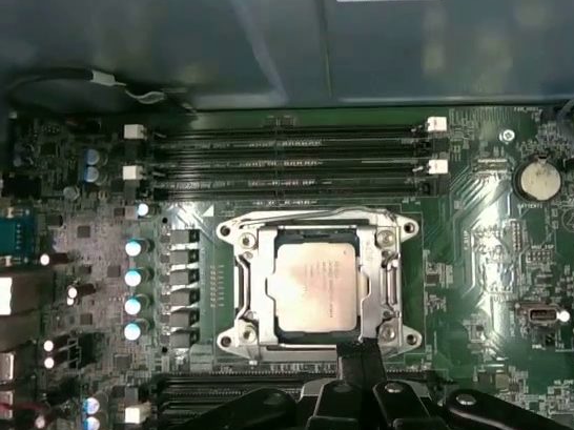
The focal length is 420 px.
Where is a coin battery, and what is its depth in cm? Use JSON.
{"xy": [539, 178], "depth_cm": 20.8}
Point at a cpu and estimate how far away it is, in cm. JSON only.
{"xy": [315, 285], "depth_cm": 20.4}
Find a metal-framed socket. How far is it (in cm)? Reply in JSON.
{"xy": [239, 287], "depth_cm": 20.8}
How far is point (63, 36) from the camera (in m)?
0.140
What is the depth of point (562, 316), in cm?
19.7
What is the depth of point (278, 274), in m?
0.206
